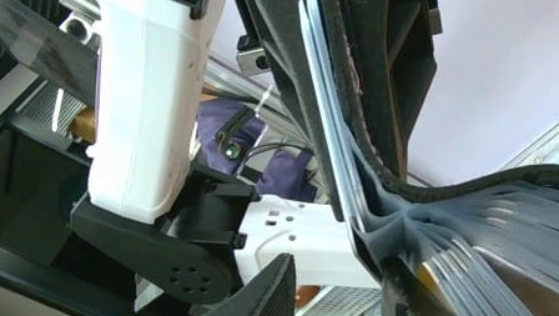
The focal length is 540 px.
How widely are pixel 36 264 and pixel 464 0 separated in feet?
13.465

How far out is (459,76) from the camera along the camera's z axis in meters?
0.643

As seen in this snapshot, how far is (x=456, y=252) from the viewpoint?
94 millimetres

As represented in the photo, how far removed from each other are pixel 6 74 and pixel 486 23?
4.600 metres

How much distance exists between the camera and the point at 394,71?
0.180 m

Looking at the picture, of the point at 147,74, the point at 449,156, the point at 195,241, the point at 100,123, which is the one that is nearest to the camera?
the point at 147,74

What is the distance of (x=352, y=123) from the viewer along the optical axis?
0.351 feet

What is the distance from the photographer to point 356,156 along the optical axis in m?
0.106

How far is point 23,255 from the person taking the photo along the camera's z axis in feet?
13.355

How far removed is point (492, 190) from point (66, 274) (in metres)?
4.436

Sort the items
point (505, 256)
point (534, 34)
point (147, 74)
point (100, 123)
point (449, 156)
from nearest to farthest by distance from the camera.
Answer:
point (505, 256), point (147, 74), point (100, 123), point (534, 34), point (449, 156)

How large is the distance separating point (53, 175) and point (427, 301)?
4884mm

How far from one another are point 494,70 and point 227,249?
408 mm

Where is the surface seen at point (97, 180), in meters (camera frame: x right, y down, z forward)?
(-0.123, 0.016, 0.392)

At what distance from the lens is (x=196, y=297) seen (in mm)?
426

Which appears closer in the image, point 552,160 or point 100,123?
point 100,123

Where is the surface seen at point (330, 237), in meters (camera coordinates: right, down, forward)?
(0.038, 0.059, 0.390)

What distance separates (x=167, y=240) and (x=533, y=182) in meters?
0.333

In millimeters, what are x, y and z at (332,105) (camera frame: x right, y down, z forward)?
(11, -11, 112)

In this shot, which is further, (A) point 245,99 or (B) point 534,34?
(A) point 245,99

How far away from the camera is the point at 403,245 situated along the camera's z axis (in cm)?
10.6

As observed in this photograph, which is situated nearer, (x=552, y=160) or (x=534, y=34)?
(x=534, y=34)

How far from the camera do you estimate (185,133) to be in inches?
14.64
